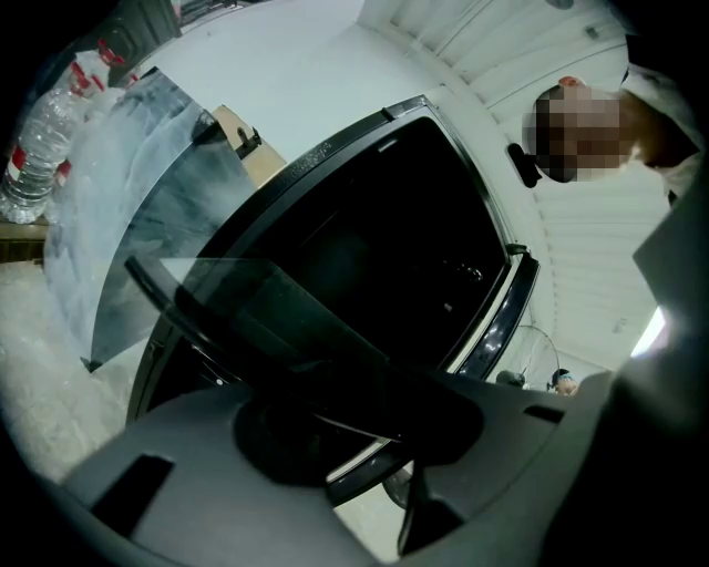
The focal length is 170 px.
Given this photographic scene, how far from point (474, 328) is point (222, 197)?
640 millimetres

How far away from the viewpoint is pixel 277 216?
13.7 centimetres

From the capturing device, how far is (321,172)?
0.472 ft

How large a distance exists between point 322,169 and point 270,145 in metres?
0.802

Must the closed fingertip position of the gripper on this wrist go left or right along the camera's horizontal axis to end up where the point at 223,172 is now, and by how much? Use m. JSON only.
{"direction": "left", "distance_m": 0.321}

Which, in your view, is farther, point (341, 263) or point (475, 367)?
point (341, 263)

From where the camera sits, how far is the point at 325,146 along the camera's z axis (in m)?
0.140

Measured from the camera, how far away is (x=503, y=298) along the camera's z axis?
0.243 meters

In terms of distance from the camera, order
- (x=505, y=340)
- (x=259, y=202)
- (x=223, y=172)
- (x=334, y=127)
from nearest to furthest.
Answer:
(x=259, y=202), (x=505, y=340), (x=223, y=172), (x=334, y=127)

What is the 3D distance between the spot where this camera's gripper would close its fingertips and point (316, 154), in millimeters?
187

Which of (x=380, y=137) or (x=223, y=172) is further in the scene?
(x=223, y=172)

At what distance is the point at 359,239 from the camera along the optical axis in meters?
0.468

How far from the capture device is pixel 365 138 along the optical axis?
150mm

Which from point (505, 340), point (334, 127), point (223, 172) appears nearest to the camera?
point (505, 340)

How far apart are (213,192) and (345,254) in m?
0.380

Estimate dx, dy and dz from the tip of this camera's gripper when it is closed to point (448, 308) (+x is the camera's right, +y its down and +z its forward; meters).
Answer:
(0.179, 0.001, 0.202)

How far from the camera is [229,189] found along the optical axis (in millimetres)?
353

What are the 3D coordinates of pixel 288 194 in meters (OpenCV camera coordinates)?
(-0.061, -0.080, 0.137)

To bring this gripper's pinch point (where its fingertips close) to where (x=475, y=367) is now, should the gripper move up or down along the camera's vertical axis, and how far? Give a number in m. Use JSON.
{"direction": "down", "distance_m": 0.082}

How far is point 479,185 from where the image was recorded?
0.220 meters

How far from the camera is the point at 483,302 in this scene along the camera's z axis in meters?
0.259

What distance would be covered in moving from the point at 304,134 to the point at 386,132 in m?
0.800

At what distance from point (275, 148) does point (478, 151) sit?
68.55 inches

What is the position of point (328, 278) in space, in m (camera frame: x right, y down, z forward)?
(-0.075, -0.009, 0.458)

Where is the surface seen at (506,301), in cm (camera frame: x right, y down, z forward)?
(26.9, 3.6, 23.7)

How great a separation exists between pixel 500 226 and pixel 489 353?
0.233 metres
